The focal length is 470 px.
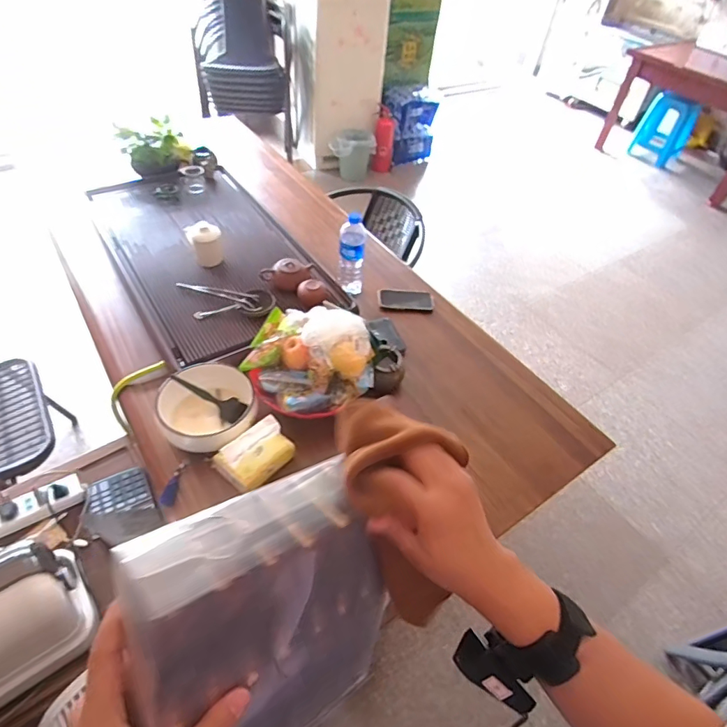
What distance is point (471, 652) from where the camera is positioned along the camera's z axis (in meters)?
0.386

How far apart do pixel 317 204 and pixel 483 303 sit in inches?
46.62

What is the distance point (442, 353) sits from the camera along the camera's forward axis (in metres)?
1.194

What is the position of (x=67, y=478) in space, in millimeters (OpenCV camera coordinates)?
(-599, 233, 951)

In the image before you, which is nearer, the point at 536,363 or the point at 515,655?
the point at 515,655

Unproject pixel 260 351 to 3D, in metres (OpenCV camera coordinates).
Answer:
(-0.211, -0.024, 0.965)

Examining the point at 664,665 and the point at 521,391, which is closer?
the point at 521,391

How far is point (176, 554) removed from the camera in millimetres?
273

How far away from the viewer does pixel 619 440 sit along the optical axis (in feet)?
6.441

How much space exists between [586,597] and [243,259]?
1519 millimetres

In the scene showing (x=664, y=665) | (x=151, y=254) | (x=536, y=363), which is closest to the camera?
(x=151, y=254)

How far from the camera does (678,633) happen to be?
1.482 meters

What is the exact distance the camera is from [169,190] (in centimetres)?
149.3

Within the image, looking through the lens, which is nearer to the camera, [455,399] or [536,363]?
[455,399]

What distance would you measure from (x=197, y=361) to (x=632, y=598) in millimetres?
1557

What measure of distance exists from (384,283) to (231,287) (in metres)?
0.425

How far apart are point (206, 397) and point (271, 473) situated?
0.725 feet

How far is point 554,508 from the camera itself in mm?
1699

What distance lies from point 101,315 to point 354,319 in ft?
2.186

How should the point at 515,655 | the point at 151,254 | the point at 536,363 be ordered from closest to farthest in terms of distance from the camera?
the point at 515,655 → the point at 151,254 → the point at 536,363

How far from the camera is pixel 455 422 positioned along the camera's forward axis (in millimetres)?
1053

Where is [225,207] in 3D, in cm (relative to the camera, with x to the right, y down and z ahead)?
(-44.1, -49.7, 149.8)

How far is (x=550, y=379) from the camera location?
7.237ft
